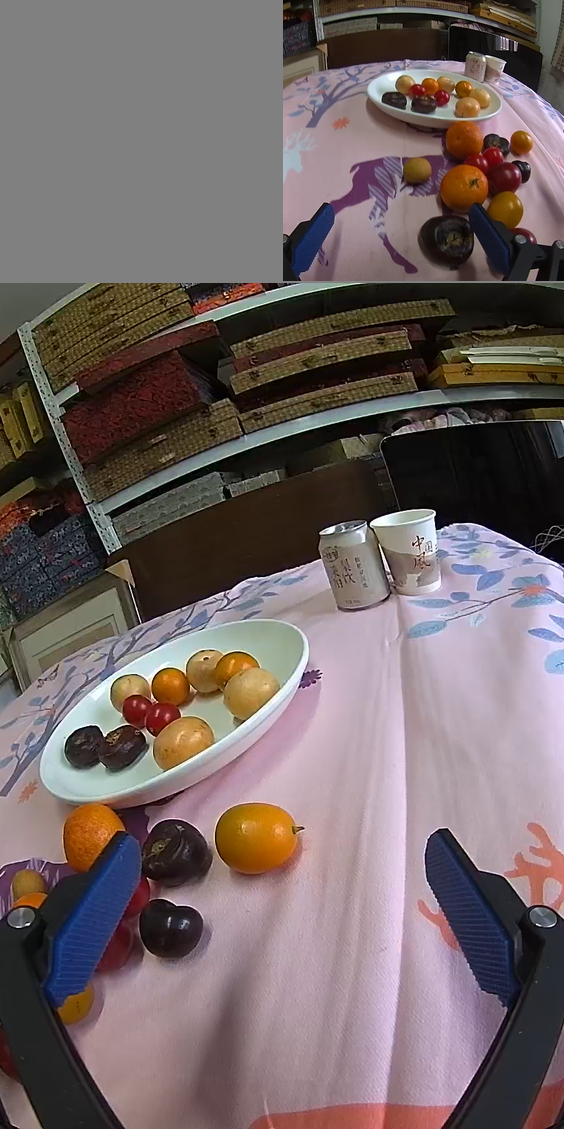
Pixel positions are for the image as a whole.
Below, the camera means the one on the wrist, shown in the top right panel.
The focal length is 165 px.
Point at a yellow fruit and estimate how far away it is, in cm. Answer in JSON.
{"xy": [416, 170], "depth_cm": 16.2}
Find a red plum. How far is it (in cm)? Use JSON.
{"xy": [505, 177], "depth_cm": 13.8}
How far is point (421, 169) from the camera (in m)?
0.16
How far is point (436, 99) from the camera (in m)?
0.27
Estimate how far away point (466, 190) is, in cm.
12.7
